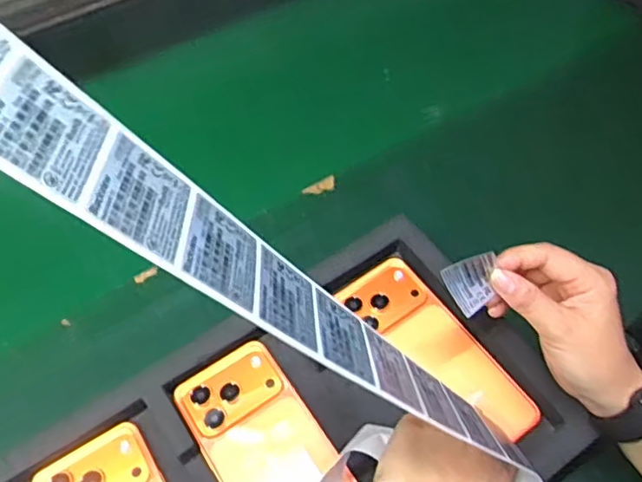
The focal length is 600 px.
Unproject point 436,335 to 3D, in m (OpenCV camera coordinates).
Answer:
(0.090, 0.073, 0.464)

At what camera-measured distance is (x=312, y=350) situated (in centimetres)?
24.2

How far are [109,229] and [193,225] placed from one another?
0.120 ft

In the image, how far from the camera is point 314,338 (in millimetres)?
248

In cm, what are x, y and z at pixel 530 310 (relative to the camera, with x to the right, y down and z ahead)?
(13.3, 4.4, 37.9)

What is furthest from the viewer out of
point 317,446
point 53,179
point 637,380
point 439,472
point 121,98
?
point 121,98

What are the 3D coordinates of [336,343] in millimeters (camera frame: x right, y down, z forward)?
(7, 45, 260)

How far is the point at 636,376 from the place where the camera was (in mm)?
382

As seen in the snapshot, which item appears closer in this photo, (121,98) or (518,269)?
(518,269)

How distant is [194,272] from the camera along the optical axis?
0.208 meters

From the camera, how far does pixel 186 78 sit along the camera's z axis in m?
0.954

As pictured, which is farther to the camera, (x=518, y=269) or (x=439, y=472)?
(x=518, y=269)

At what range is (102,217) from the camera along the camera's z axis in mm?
187

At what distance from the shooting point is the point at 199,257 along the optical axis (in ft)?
0.700

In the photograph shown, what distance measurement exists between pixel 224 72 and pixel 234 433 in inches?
26.04

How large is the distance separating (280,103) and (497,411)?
25.91 inches

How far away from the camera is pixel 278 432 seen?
1.395 feet

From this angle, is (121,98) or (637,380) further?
(121,98)

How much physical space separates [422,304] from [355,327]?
0.658 feet

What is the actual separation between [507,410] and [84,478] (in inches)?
11.71

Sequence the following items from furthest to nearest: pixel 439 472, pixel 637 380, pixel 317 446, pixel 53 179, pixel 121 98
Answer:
pixel 121 98, pixel 317 446, pixel 637 380, pixel 439 472, pixel 53 179

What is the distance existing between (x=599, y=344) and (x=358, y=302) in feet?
0.571

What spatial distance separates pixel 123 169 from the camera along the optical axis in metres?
0.203
